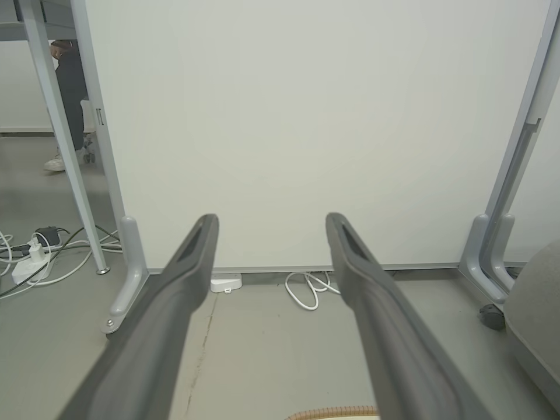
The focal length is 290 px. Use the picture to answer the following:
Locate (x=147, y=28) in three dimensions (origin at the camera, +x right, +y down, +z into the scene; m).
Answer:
(-0.264, -0.365, 0.550)

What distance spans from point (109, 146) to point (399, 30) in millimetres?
688

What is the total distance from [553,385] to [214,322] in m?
0.70

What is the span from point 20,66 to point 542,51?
389.9 cm

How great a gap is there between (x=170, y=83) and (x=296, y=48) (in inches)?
10.90

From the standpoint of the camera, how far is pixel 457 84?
24.46 inches

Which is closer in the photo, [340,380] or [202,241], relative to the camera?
[202,241]

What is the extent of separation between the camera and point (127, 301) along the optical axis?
0.70 metres

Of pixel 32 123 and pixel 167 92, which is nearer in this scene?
pixel 167 92

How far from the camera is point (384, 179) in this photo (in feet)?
2.35

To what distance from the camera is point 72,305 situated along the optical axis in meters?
0.79

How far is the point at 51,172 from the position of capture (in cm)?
185.6

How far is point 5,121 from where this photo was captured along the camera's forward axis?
111.59 inches

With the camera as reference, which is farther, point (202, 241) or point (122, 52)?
point (122, 52)

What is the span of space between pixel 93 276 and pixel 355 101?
0.93 m

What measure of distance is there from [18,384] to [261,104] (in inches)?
31.20

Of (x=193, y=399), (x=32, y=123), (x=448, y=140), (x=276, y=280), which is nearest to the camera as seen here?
(x=193, y=399)

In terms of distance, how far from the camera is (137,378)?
0.05 metres

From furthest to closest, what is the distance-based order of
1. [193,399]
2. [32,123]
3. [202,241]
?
[32,123]
[193,399]
[202,241]

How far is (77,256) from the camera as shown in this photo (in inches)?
39.07

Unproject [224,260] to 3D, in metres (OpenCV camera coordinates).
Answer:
(-0.155, 0.141, 0.806)

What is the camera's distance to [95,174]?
1.78 m

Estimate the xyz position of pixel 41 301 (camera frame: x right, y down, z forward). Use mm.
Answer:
(-679, 261, 796)
